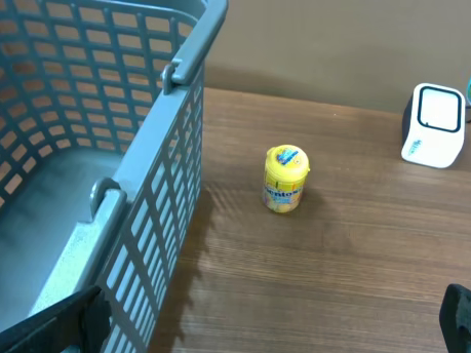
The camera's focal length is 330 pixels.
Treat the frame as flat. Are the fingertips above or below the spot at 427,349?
above

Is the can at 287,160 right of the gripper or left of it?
right

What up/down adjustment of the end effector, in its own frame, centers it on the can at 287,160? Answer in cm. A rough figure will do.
9 cm down

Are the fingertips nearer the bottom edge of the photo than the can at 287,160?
yes

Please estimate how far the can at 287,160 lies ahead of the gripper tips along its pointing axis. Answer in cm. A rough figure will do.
33 cm

